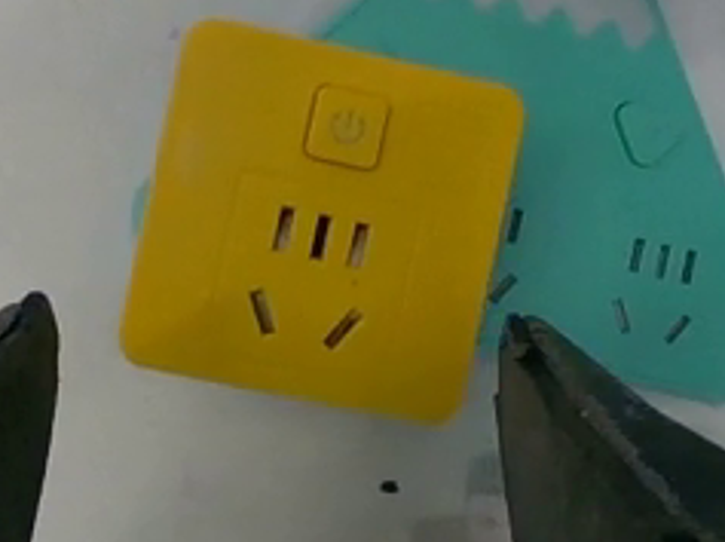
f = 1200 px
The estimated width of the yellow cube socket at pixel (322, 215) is 2.3 inches.
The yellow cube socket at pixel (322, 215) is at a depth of 7.8 inches.
